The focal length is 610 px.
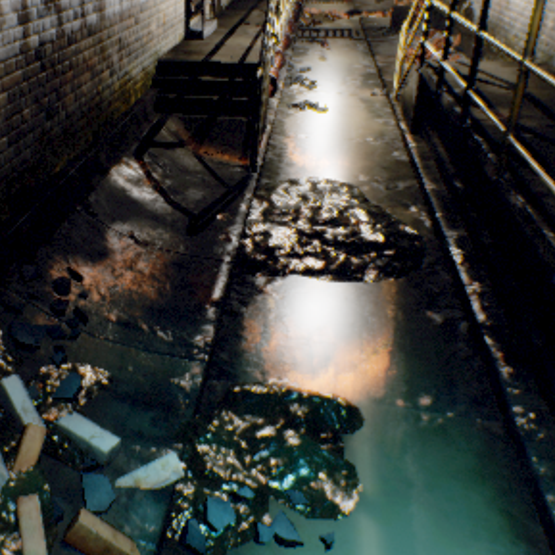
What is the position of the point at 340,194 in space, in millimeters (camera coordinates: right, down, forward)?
(578, -842, 6283)

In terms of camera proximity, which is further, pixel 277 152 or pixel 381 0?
pixel 381 0

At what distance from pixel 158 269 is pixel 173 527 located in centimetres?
209

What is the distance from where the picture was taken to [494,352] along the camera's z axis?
4.11 metres

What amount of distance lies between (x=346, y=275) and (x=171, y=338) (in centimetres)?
168

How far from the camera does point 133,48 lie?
6.35 metres

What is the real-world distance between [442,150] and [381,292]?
2.75 meters

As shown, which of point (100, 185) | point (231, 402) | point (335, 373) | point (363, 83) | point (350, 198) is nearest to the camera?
point (231, 402)

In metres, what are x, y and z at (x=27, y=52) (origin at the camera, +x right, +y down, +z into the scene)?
(-1.71, -1.55, 3.87)

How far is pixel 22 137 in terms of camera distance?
155 inches

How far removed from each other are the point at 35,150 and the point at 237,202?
2.13 m

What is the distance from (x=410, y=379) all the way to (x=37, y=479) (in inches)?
90.2

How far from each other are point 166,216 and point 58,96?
1388mm

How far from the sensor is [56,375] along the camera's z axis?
3182 mm

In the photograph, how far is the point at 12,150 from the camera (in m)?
3.83

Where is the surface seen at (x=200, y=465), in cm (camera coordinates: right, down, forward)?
(-40, 92, 312)

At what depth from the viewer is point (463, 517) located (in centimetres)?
317

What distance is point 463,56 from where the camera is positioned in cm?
1085

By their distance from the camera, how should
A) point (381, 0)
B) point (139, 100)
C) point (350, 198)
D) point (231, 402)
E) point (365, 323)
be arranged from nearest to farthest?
point (231, 402) < point (365, 323) < point (350, 198) < point (139, 100) < point (381, 0)

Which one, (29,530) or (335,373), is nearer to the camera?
(29,530)

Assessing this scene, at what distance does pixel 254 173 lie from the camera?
21.4 feet

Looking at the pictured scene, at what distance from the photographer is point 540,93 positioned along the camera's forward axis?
6428 millimetres

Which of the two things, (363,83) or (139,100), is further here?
(363,83)
